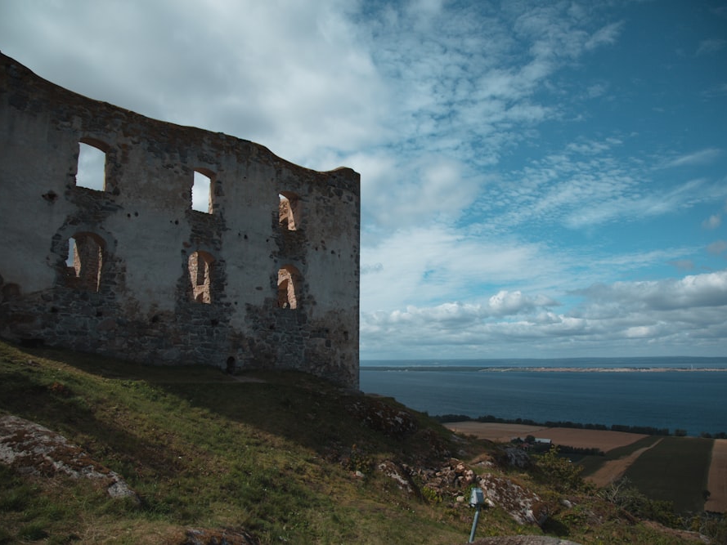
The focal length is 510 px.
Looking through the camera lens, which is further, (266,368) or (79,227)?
(266,368)

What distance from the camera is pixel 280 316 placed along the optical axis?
773 inches

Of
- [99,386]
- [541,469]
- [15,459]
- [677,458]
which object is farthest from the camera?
[677,458]

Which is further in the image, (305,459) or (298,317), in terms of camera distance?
(298,317)

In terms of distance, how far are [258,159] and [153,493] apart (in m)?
13.7

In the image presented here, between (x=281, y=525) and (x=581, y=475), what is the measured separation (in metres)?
43.2

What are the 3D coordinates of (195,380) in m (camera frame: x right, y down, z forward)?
(-4.99, 3.22, 15.45)

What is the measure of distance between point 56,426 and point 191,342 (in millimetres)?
8044

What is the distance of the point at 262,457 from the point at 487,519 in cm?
585

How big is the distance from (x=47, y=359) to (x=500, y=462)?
13.6 m

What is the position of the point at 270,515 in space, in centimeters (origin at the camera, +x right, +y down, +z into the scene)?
(-171, 450, 951)

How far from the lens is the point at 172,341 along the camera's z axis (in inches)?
665

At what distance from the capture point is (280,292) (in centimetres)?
2230

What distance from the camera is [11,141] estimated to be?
14.6 metres

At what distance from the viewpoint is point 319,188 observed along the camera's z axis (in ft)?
71.1

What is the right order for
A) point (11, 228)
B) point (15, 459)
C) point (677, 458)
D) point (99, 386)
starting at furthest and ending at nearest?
point (677, 458)
point (11, 228)
point (99, 386)
point (15, 459)

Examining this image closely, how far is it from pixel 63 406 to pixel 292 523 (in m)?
4.99

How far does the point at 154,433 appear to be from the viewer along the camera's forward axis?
10.7m

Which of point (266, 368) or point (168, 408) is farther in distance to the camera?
point (266, 368)

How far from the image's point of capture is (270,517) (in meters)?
9.44

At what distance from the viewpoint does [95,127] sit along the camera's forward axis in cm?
1603

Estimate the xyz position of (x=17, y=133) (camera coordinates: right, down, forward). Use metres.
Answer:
(-9.69, -3.90, 14.69)

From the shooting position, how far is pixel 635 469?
161ft
